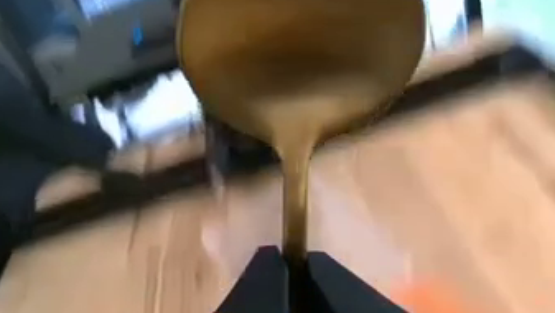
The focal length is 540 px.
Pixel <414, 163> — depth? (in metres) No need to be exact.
Roughly 0.61 metres from the viewpoint.
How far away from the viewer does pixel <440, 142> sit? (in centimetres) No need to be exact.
The depth is 63 centimetres.
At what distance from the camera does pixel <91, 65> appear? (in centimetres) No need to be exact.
Around 114 centimetres.
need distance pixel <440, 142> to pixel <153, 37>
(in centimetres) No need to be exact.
Roughly 66 centimetres.
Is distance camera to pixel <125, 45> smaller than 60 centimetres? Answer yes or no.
no
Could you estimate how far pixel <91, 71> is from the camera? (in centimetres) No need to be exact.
Somewhere near 109 centimetres.
